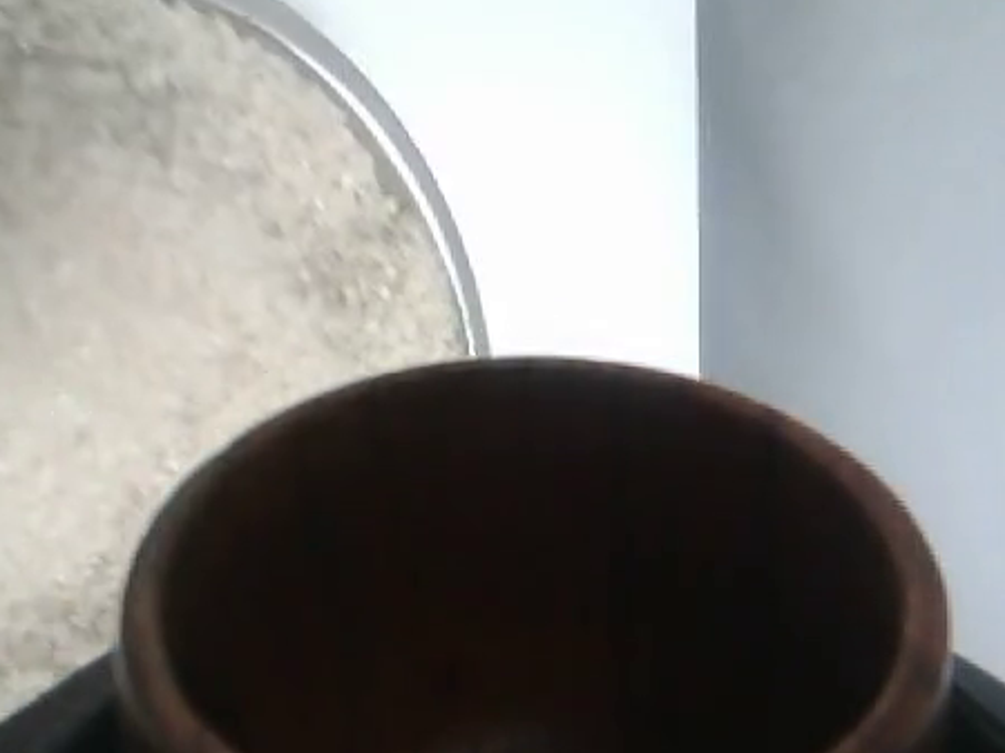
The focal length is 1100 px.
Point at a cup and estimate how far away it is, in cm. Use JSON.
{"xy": [534, 671], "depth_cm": 13.9}
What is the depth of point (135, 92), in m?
0.212
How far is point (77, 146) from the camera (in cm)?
20.3
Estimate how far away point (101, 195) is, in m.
0.207
